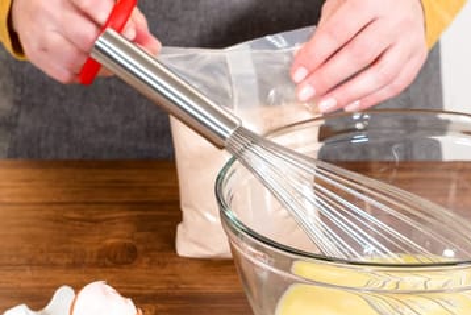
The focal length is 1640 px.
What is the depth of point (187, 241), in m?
1.158
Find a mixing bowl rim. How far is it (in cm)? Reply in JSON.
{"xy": [454, 262], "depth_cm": 93.8}
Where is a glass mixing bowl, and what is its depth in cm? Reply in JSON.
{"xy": [411, 293], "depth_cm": 96.2}
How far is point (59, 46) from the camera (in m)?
1.142
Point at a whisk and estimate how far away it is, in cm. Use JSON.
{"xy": [338, 206], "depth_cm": 113.6}
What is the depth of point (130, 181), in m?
1.287
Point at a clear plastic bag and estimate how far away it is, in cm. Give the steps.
Pixel: (249, 100)
Edge pixels: (180, 253), (262, 37)
Span in the image = sqrt((262 - 180)^2 + (253 - 37)^2) = 231 px
Real span: about 16.1 cm
Depth = focal length * real span / span in the image = 1640 * 16.1 / 231 = 114.3 cm
